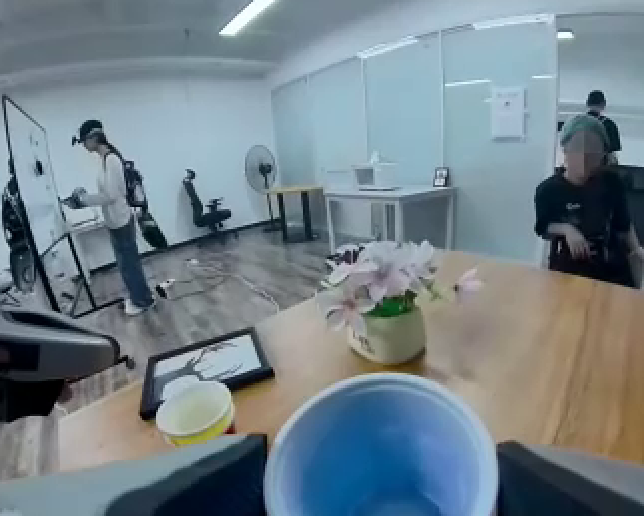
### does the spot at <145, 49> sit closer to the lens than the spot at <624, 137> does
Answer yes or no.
No.

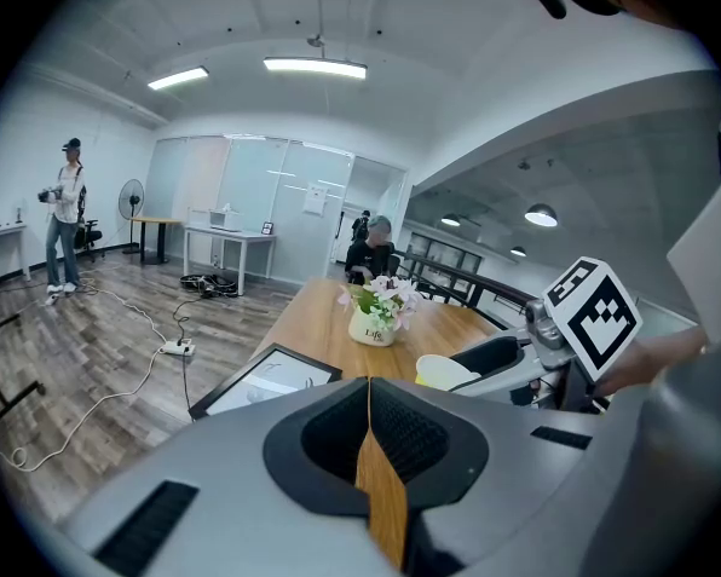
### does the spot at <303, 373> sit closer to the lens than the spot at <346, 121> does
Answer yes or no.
Yes.

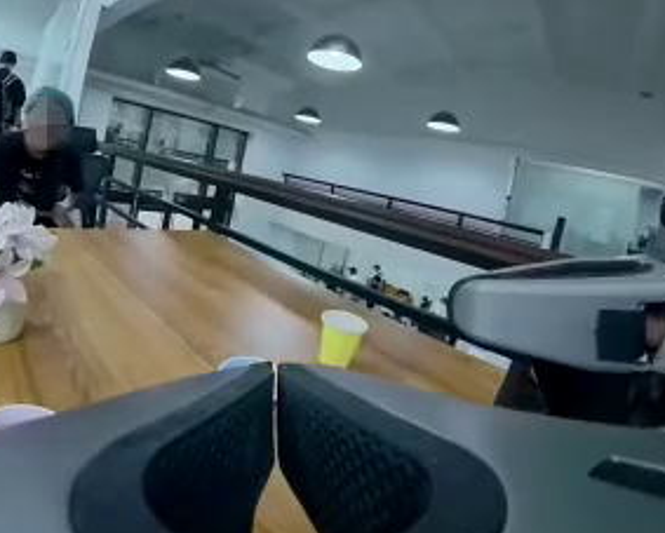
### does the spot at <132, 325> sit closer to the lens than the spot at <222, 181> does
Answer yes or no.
Yes.

